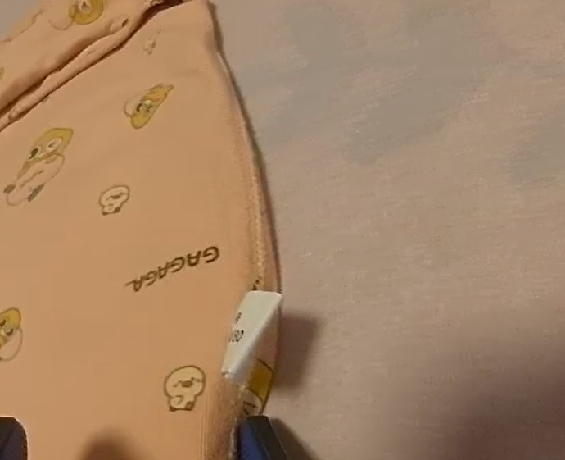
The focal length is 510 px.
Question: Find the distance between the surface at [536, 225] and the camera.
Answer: From where the picture was taken, the surface at [536, 225] is about 107 millimetres away.

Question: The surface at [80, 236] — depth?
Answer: The range from the camera to the surface at [80, 236] is 156 millimetres.

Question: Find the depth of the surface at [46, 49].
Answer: From where the picture was taken, the surface at [46, 49] is about 232 millimetres away.

